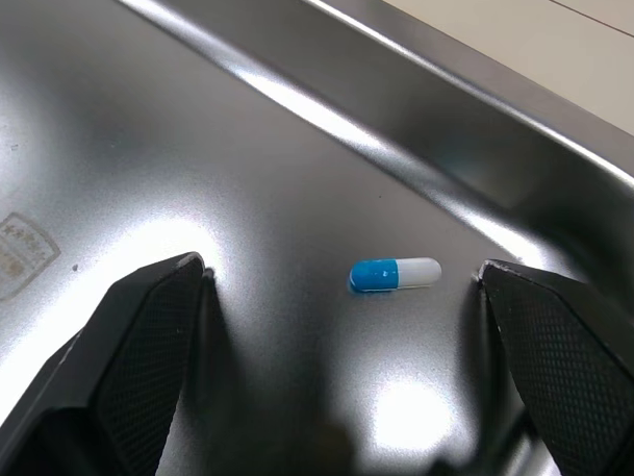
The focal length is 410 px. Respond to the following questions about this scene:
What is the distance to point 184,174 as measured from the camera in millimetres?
113

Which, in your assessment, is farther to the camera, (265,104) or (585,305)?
(265,104)

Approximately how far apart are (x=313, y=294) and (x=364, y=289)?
13 mm

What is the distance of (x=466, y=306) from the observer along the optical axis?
3.91 inches

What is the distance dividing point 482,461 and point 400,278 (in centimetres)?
4.3

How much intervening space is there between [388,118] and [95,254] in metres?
0.086

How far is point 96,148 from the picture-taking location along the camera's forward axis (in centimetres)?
11.5

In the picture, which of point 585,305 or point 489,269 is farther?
point 489,269

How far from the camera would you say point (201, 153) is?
4.57 inches

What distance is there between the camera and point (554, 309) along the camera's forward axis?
0.070 meters

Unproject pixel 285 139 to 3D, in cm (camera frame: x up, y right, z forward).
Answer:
(2.8, -0.9, 11.7)

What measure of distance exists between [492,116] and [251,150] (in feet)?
0.209

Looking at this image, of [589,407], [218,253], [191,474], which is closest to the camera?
[589,407]

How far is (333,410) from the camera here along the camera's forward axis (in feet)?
0.297

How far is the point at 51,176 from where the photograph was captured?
11.1cm

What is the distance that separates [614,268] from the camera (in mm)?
95

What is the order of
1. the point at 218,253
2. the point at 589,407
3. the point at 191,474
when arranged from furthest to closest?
the point at 218,253
the point at 191,474
the point at 589,407

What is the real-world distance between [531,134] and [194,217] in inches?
3.38

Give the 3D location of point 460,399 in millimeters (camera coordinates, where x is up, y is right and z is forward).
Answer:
(-37, 33, 92)

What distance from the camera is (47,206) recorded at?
10.7 centimetres

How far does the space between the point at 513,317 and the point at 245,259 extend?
2.50 inches

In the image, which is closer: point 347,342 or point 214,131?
point 347,342

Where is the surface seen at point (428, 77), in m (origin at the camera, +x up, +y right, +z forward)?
(0.040, 0.028, 0.103)
